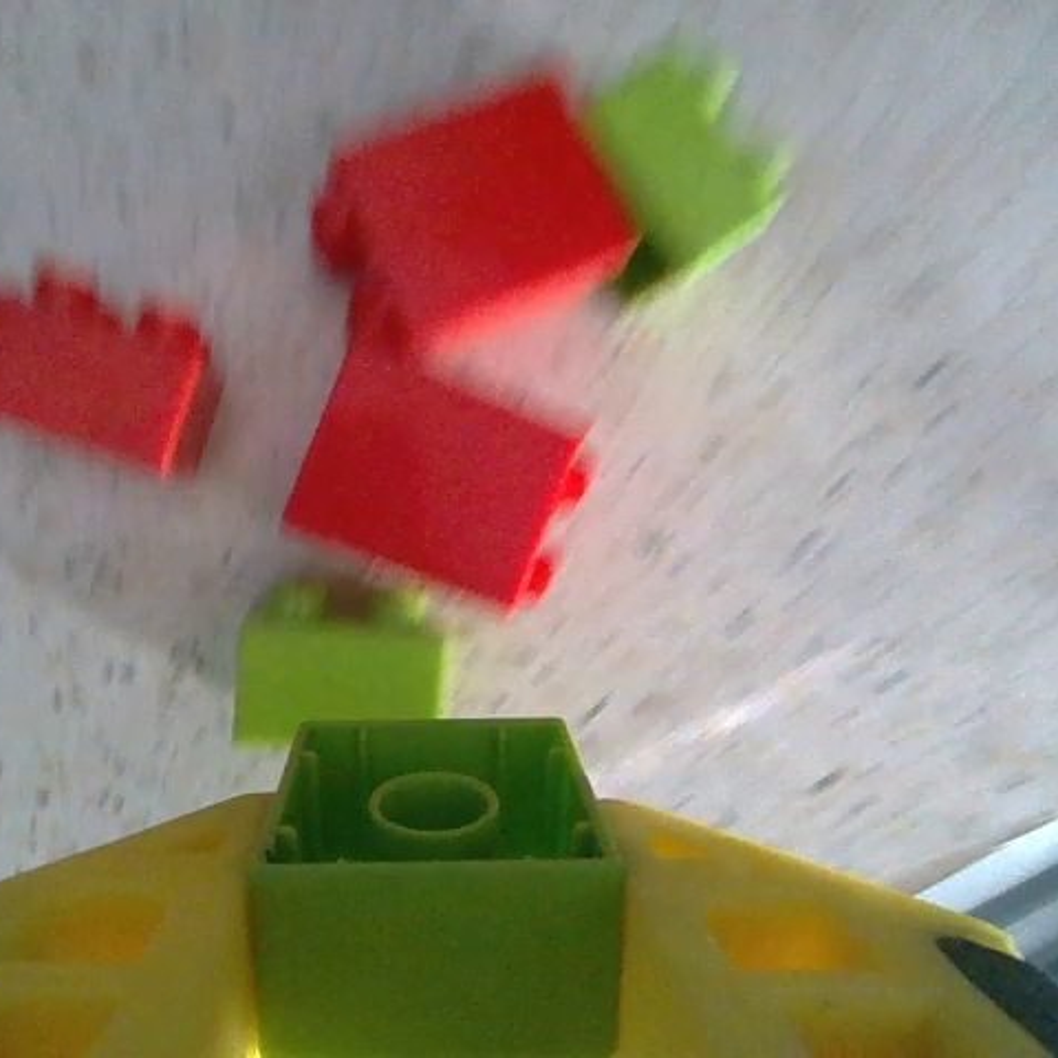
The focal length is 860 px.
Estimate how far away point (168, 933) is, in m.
0.064
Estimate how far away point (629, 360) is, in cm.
16.5
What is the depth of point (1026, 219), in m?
0.174
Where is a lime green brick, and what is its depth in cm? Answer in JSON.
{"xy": [702, 192], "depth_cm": 13.3}
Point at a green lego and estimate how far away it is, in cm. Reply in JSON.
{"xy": [437, 880], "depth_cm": 7.4}
